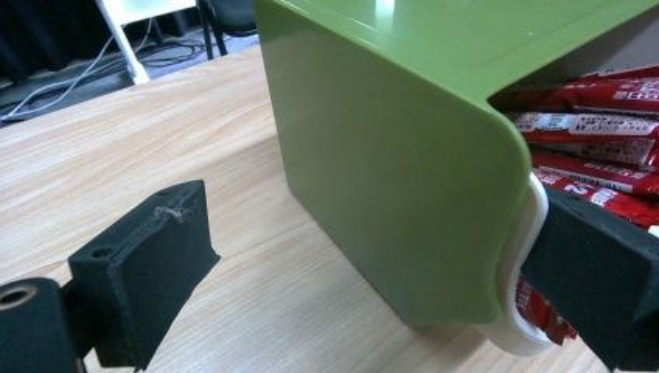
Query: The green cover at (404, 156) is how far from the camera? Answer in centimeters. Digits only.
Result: 10.7
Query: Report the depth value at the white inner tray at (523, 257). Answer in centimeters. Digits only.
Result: 8.2
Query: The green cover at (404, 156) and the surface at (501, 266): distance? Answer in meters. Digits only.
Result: 0.042
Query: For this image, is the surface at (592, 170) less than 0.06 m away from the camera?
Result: No
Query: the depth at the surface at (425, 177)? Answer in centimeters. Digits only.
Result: 10.3
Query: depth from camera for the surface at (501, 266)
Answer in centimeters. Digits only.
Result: 9.3
